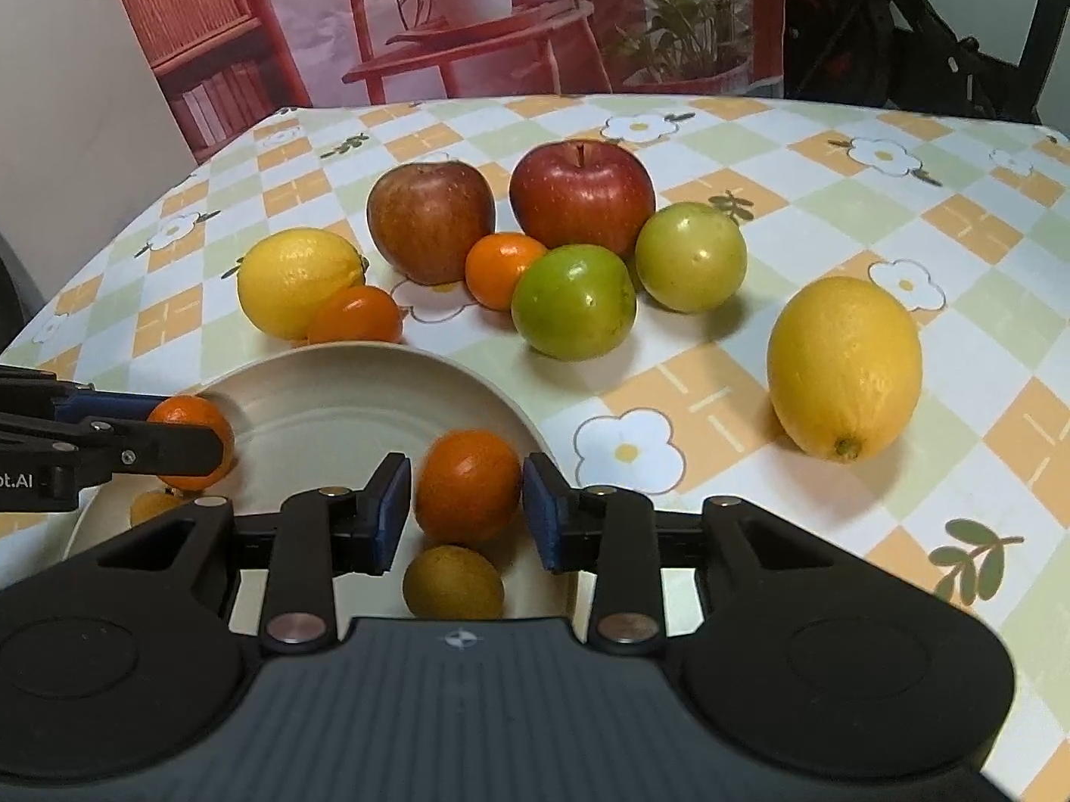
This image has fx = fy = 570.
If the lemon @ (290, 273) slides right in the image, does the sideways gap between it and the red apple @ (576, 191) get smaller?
yes

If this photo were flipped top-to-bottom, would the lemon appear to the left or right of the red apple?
left

